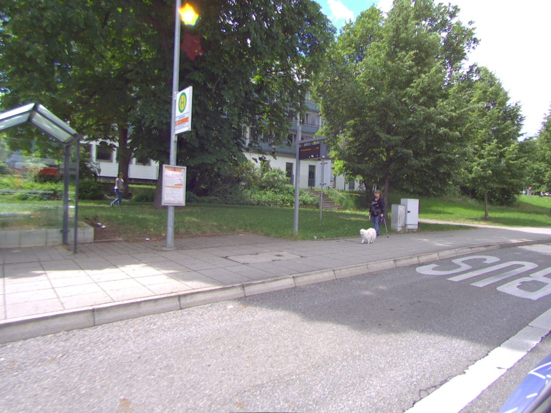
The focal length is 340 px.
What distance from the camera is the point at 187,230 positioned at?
10391 millimetres

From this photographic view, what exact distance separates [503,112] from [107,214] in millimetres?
21987

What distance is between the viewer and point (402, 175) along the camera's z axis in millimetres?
15624

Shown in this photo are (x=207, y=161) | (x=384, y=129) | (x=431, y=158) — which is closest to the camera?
(x=207, y=161)

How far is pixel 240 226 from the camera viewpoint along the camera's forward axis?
1159 centimetres

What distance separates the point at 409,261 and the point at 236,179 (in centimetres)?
2090

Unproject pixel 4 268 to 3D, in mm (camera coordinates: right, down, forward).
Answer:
(-4295, 942, 5302)

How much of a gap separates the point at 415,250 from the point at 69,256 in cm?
776

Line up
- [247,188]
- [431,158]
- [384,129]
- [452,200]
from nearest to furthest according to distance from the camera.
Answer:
[431,158] < [384,129] < [247,188] < [452,200]

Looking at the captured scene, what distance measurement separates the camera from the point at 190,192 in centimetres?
2200

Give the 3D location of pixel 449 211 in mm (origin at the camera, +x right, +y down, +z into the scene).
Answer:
(12518, 357, 24941)

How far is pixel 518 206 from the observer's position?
30757mm

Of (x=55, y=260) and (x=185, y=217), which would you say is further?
(x=185, y=217)

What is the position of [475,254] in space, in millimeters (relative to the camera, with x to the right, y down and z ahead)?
(5442, 1244, 9485)

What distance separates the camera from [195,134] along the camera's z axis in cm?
1436

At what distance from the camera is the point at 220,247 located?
8107mm

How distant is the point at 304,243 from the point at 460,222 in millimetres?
13488

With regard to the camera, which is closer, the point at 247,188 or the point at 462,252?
the point at 462,252

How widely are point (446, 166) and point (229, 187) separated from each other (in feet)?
50.7

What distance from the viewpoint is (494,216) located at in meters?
22.0

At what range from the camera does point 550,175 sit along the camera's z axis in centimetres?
2494

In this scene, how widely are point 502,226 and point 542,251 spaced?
762 centimetres

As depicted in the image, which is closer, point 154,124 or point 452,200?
point 154,124
